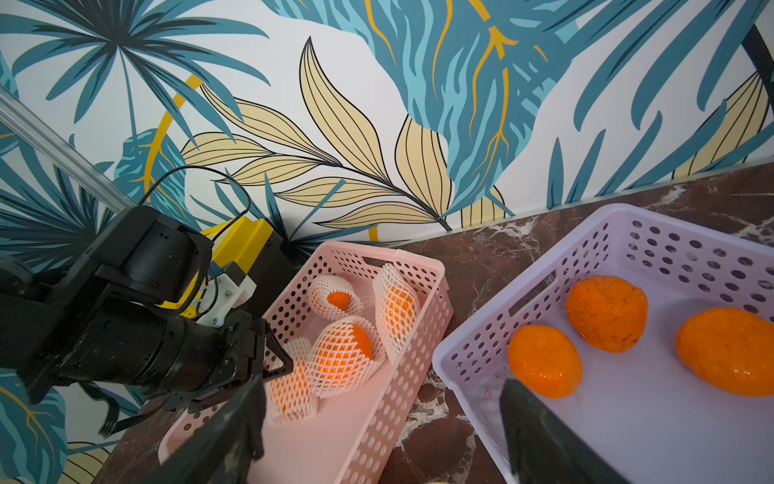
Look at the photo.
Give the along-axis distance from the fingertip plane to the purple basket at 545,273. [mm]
173
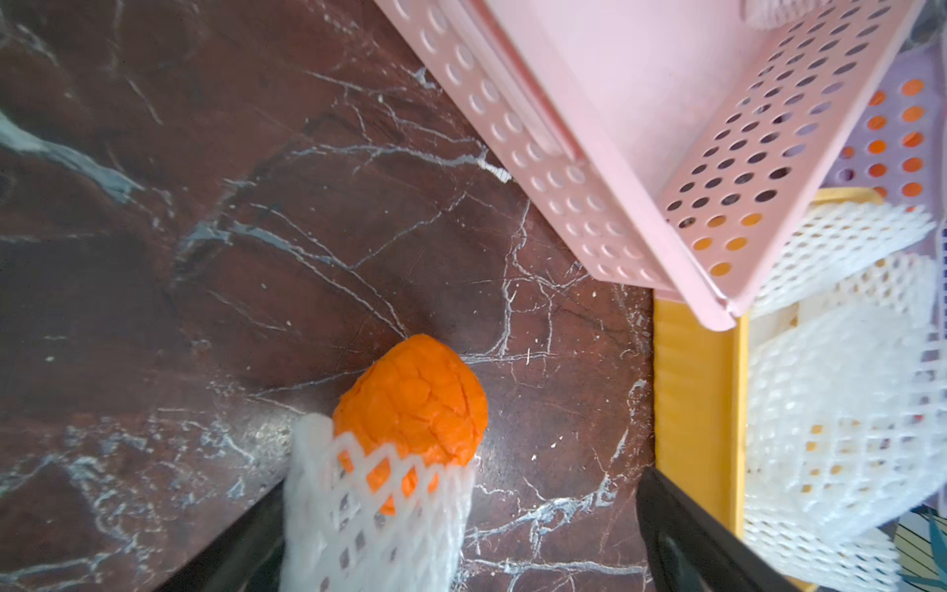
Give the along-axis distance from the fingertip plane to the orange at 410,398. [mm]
26
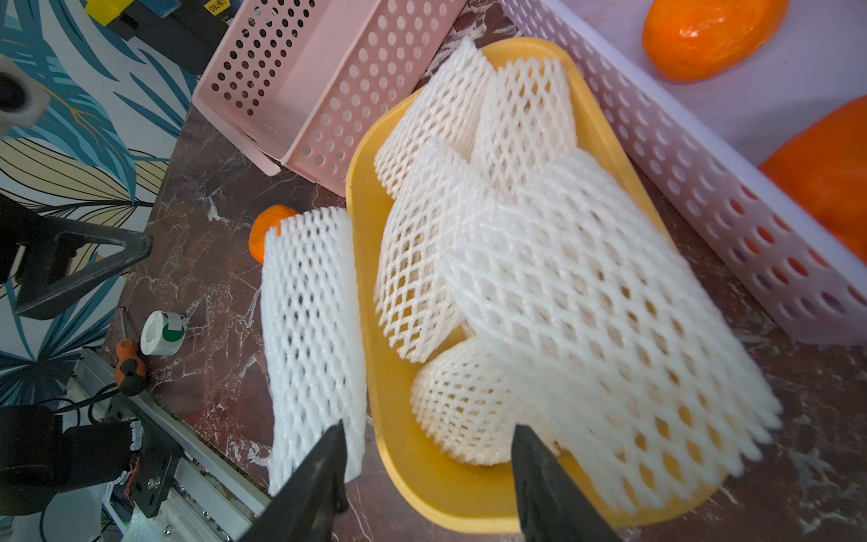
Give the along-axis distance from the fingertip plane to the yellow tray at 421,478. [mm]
36
